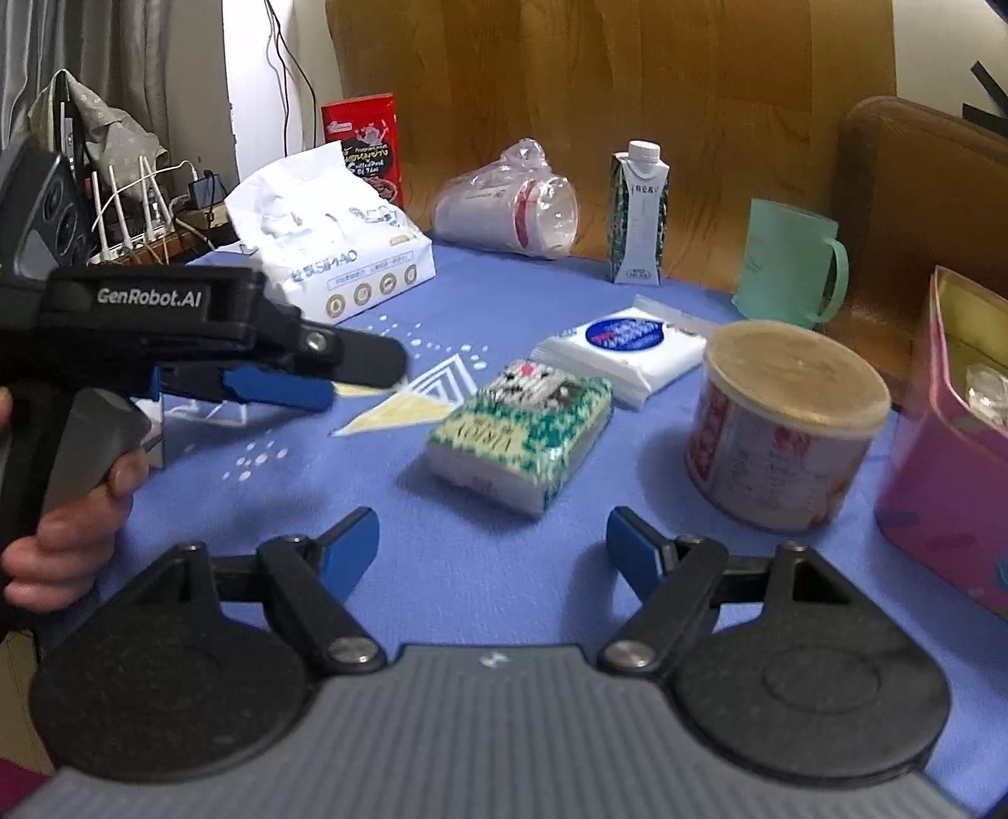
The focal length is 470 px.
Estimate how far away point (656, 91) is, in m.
0.379
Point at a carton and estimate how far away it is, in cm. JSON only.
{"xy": [637, 213], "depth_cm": 36.6}
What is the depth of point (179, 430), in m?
0.230
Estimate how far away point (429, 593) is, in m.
0.147
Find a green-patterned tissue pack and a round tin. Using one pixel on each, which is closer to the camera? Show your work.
Green-patterned tissue pack: pixel (519, 432), depth ≈ 18.0 cm
Round tin: pixel (787, 422), depth ≈ 13.4 cm
Comparison: 13.4 < 18.0
Answer: round tin
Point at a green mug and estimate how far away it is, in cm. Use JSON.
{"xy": [790, 270], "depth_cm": 30.0}
